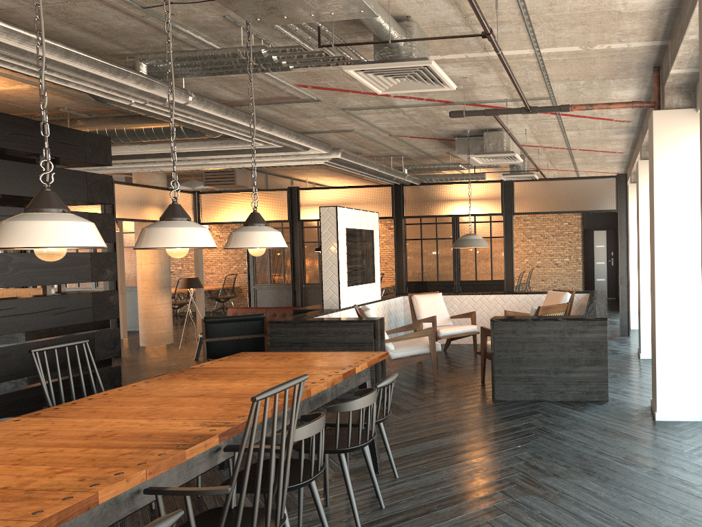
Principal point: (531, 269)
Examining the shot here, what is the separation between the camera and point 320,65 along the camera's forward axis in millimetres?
4191

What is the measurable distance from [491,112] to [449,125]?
2187mm

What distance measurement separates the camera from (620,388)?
6105 mm

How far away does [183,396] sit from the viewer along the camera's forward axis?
2951 millimetres

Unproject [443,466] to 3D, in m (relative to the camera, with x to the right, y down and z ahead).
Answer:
(-0.62, 1.39, 4.02)

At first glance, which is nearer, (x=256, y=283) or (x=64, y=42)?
(x=64, y=42)

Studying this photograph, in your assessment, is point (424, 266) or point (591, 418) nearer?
point (591, 418)

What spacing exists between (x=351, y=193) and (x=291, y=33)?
687 cm

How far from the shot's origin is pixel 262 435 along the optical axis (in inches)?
80.3

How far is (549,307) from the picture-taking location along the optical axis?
619 cm

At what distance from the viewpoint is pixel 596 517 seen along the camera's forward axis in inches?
126

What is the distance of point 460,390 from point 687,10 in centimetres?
432

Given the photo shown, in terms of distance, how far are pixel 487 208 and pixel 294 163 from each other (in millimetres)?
3363

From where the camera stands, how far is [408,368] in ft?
24.3

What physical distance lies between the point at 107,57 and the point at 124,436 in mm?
3624

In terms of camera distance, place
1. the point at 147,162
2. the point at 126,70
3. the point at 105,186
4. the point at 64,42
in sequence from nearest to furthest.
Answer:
the point at 126,70 → the point at 64,42 → the point at 105,186 → the point at 147,162

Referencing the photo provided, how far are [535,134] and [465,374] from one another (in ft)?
11.1

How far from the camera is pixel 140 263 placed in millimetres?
9814

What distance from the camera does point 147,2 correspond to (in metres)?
3.55

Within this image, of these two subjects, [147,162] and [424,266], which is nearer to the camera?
[147,162]

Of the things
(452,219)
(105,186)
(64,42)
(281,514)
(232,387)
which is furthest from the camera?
(452,219)

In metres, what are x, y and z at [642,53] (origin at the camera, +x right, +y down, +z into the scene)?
(0.90, -1.78, 4.70)

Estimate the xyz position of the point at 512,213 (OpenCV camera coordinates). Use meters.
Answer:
(-0.34, -0.97, 9.85)
